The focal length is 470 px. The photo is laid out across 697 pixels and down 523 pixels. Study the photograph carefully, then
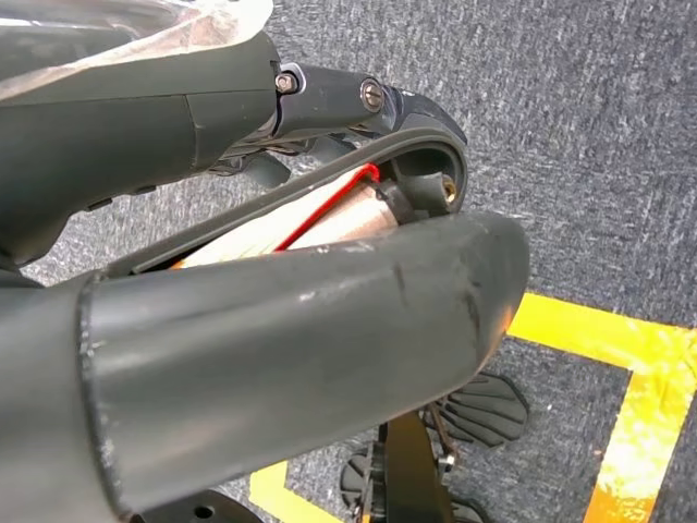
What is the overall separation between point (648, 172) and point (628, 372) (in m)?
0.230

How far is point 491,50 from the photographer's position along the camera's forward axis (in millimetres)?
593

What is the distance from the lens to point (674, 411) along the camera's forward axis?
0.538 m

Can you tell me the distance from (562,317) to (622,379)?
0.095 meters

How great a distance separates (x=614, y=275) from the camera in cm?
55.4

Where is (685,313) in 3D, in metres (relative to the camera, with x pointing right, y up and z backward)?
(0.375, -0.057, -0.527)

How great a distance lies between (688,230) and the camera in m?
0.519

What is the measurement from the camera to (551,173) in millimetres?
575

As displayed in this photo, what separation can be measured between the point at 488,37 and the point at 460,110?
3.69 inches

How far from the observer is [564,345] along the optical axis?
58.0 centimetres

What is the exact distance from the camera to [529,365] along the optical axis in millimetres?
599

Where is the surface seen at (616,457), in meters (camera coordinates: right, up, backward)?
(0.320, -0.234, -0.566)

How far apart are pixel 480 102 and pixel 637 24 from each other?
184 mm

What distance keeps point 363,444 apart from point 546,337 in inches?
13.17

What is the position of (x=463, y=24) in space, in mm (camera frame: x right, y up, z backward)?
(148, 306, -604)

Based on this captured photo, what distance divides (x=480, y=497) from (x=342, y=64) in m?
0.639

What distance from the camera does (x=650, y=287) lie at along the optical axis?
53.9 centimetres

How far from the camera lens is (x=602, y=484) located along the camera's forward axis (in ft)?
1.886
